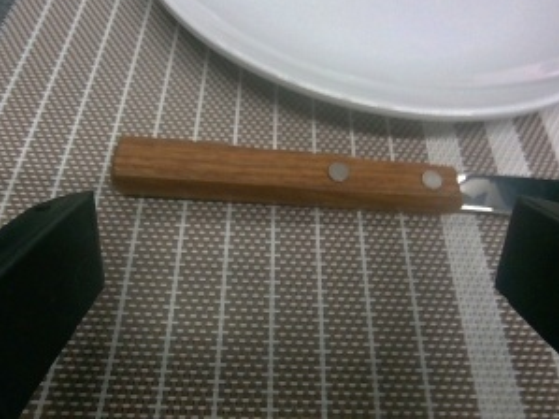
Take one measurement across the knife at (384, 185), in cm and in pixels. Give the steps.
Actual size: about 1.4 cm
Edges: (383, 207), (387, 161)
Size in the image = sqrt((387 - 383)^2 + (207 - 161)^2) = 46 px
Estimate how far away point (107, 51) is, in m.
0.147
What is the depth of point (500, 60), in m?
0.151
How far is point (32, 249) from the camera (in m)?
0.064
